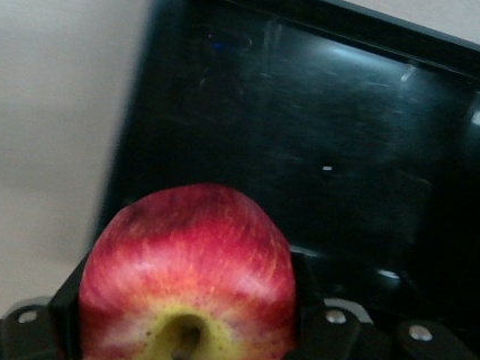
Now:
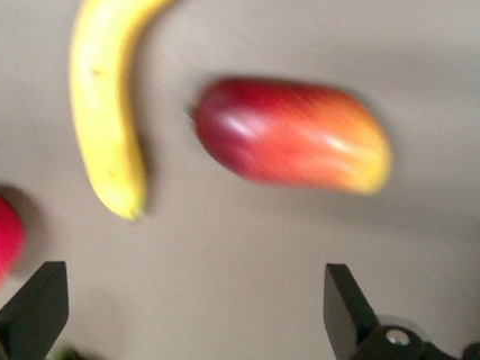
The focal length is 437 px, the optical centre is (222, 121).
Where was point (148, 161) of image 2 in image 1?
out of view
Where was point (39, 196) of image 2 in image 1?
out of view
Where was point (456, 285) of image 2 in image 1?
[56, 37]
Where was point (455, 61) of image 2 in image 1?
out of view
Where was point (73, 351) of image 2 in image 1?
out of view
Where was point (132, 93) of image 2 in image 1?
out of view
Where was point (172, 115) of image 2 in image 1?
out of view
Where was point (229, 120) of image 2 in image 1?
out of view
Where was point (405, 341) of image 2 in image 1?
on the gripper
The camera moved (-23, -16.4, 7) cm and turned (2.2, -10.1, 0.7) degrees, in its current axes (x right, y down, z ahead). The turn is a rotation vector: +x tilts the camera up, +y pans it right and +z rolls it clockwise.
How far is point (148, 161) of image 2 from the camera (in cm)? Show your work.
Same point in image 1: out of view, so can't triangulate
Depth ≈ 32.2 cm
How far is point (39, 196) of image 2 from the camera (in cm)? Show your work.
Same point in image 1: out of view, so can't triangulate
Depth ≈ 34.3 cm
